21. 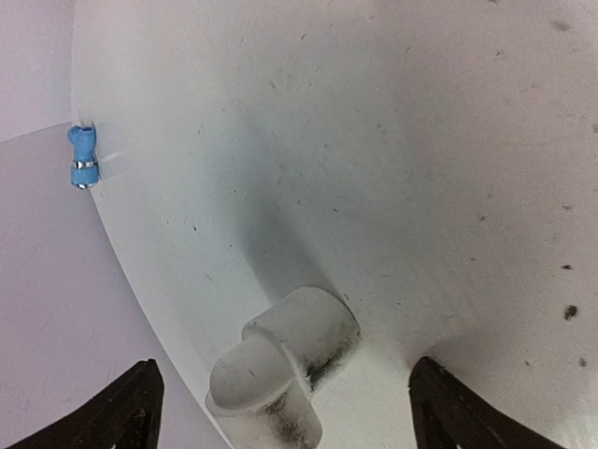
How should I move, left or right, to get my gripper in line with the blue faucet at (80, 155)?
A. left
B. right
A

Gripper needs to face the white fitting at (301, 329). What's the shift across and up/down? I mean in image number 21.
right by 0.1 inches / up by 0.4 inches

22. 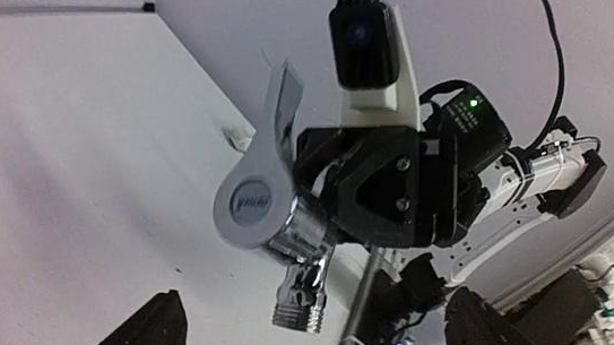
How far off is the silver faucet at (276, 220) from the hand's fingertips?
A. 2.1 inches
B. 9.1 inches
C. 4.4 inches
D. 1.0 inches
A

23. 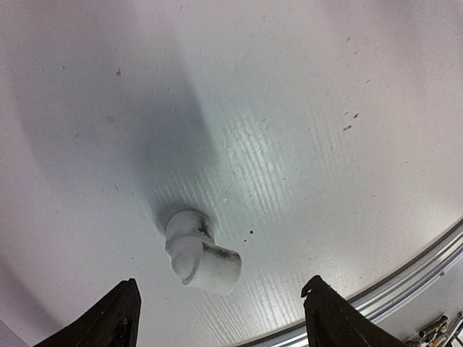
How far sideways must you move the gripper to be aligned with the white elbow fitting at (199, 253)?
left by 0.7 inches

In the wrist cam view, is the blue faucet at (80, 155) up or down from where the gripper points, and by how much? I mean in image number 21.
up by 0.6 inches

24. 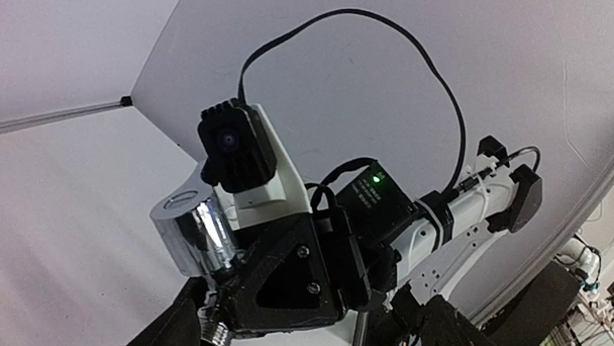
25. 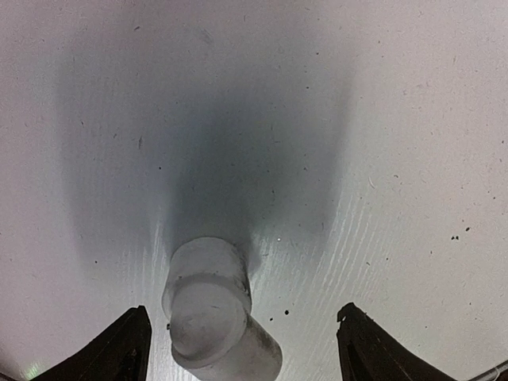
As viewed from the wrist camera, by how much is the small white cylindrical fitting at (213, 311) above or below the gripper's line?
up by 0.5 inches

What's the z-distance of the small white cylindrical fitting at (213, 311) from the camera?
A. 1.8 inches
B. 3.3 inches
B

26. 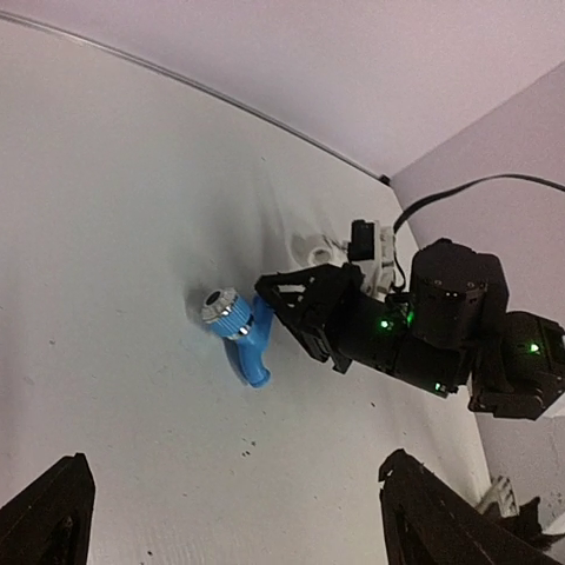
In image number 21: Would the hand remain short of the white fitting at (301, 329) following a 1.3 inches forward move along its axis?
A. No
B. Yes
A

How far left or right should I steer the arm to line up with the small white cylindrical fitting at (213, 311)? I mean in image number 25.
left by 0.5 inches

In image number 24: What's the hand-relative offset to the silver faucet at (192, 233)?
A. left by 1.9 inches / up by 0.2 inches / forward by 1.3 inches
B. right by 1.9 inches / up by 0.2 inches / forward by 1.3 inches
A

